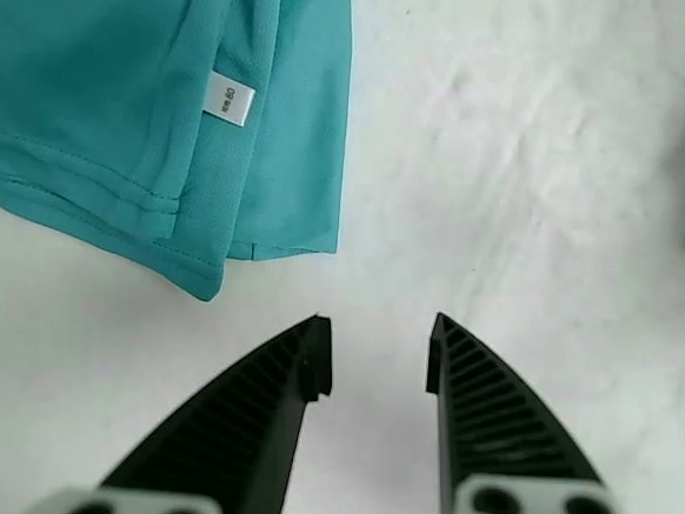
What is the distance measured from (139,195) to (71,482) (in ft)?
0.563

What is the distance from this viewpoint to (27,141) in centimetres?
19.4

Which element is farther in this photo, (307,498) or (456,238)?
(307,498)

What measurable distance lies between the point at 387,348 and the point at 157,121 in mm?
130

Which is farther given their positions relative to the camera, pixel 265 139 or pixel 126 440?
pixel 126 440

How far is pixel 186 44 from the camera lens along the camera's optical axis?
170 mm

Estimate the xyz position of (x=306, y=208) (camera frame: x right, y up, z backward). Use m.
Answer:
(-0.014, 0.019, -0.206)

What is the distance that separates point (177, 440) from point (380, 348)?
151 mm

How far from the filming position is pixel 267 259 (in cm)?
21.5

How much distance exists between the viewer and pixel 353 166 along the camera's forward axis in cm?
20.8

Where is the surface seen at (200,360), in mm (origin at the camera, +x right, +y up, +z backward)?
(-64, -47, -243)

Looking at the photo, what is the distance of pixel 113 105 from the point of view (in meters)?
0.183

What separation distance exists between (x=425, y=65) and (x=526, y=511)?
0.527 ft

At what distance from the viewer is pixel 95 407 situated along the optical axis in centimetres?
25.6

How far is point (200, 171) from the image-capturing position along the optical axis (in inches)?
7.39

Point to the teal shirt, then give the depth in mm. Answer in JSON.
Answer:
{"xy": [145, 107], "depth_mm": 181}

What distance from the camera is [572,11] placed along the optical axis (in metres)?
0.185
